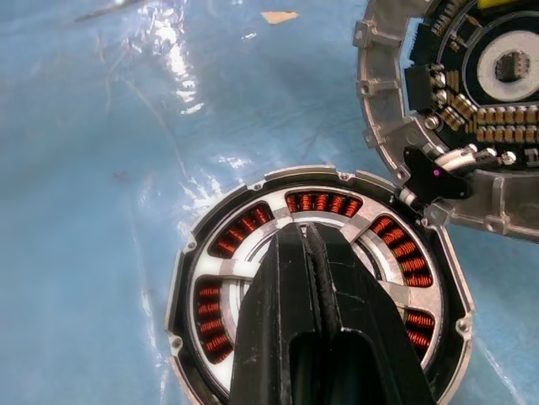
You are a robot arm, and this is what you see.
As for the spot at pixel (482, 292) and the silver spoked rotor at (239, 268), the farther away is the spot at pixel (482, 292).
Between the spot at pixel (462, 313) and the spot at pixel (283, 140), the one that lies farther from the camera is the spot at pixel (283, 140).
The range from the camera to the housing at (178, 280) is eleven centimetres.
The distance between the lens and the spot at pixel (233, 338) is ten centimetres.
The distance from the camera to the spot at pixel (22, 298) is sixteen centimetres.
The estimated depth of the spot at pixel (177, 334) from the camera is eleven centimetres.
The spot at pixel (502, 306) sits thirteen centimetres from the camera.
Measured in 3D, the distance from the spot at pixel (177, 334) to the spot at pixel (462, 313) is nine centimetres.
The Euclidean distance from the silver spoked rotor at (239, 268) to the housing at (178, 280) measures two centimetres.
